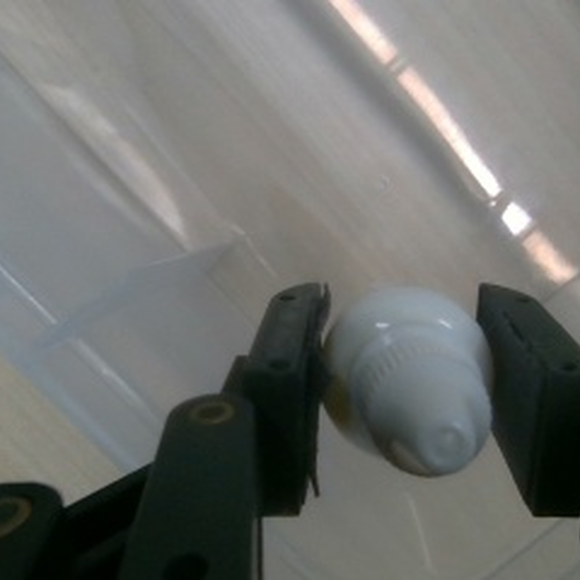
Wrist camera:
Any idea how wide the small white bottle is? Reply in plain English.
The real width of the small white bottle is roughly 2.5 cm.

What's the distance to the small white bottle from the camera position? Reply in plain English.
The small white bottle sits 7.9 cm from the camera.

